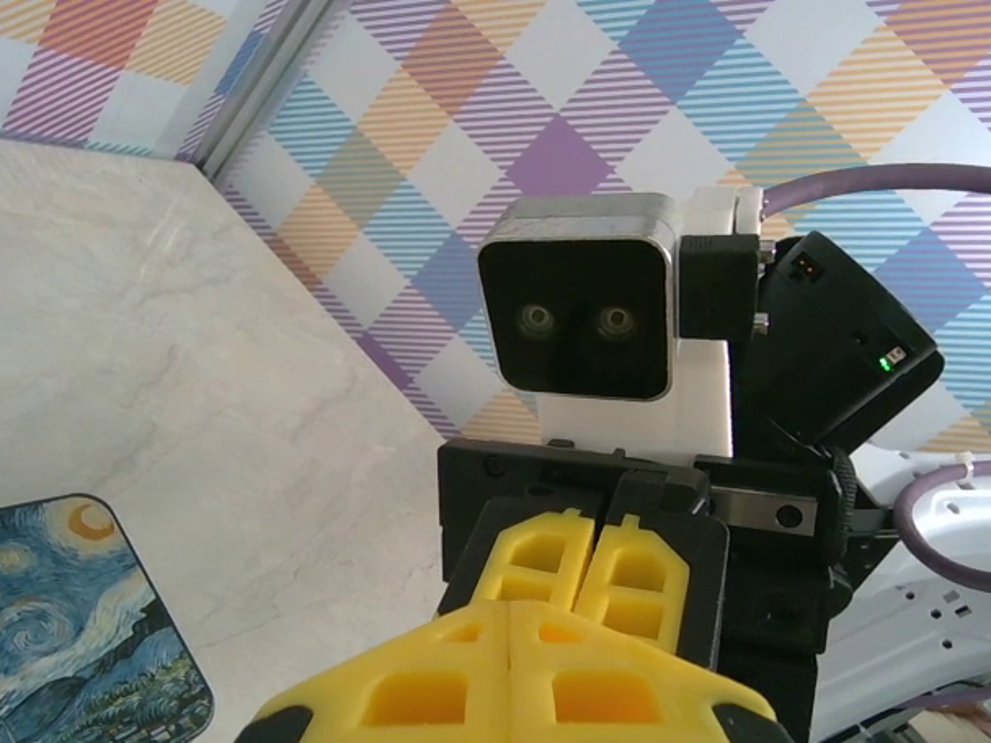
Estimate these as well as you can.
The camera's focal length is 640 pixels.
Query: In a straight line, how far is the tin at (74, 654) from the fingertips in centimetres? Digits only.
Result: 25.5
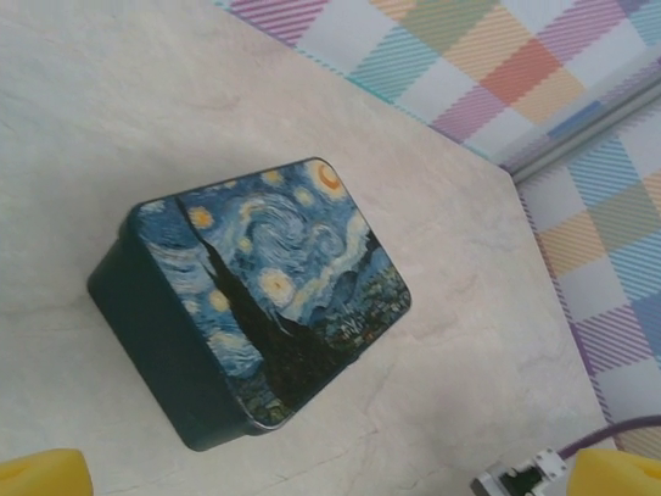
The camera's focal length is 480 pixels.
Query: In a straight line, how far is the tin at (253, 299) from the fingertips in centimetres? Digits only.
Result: 16.7
